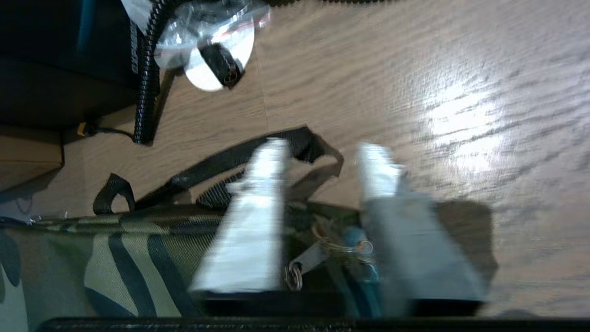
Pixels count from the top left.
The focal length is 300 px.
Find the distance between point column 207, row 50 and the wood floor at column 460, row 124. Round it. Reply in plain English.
The vector from point column 207, row 50 to the wood floor at column 460, row 124 has a length of 12 inches.
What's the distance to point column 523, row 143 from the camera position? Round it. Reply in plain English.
The z-distance from the camera to point column 523, row 143 is 9 inches.
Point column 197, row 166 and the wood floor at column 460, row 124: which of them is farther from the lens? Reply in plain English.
In terms of distance to the camera, between point column 197, row 166 and the wood floor at column 460, row 124 the larger belongs to point column 197, row 166.
